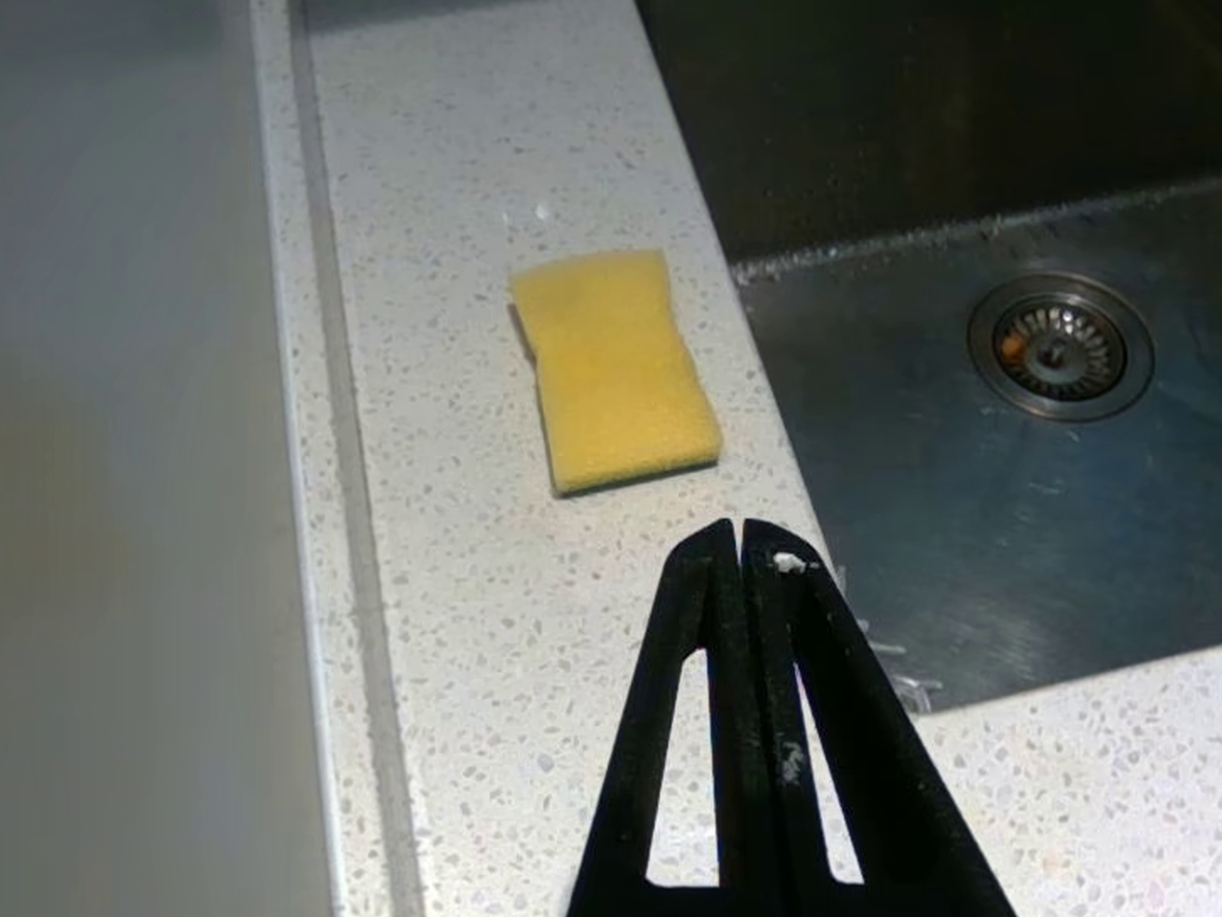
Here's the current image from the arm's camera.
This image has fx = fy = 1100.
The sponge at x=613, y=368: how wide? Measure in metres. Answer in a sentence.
The span of the sponge at x=613, y=368 from edge to edge is 0.057 m.
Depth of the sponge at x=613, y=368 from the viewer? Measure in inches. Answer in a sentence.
Measured from the camera, the sponge at x=613, y=368 is 15.4 in away.
